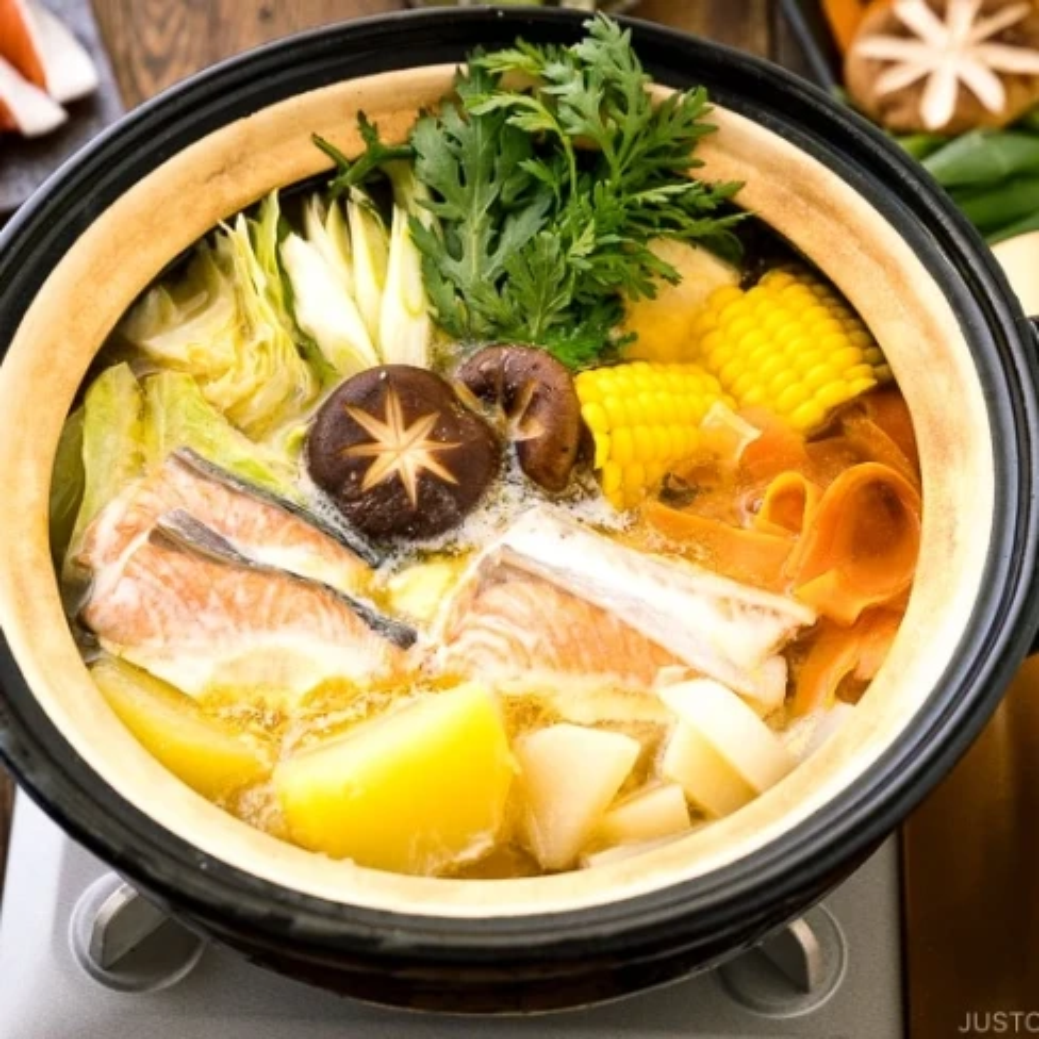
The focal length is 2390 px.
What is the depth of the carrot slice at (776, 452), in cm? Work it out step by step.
Edges: (756, 411), (756, 483)
True span: about 2.1 cm
Apparent span = 483 - 411 = 72 px
Distance from the camera = focal length * true span / apparent span = 2390 * 2.1 / 72 = 69.7 cm
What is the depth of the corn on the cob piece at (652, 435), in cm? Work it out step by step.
Edges: (579, 402), (730, 402)
True span: about 4.3 cm
Apparent span = 730 - 579 = 151 px
Distance from the camera = focal length * true span / apparent span = 2390 * 4.3 / 151 = 68.1 cm
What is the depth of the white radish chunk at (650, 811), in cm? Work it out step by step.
Edges: (597, 830), (688, 803)
True span: about 2.4 cm
Apparent span = sqrt((688 - 597)^2 + (830 - 803)^2) = 95 px
Distance from the camera = focal length * true span / apparent span = 2390 * 2.4 / 95 = 60.4 cm
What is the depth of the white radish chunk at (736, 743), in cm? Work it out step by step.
Edges: (677, 681), (779, 781)
True span: about 3.7 cm
Apparent span = sqrt((779 - 677)^2 + (781 - 681)^2) = 143 px
Distance from the camera = focal length * true span / apparent span = 2390 * 3.7 / 143 = 61.8 cm
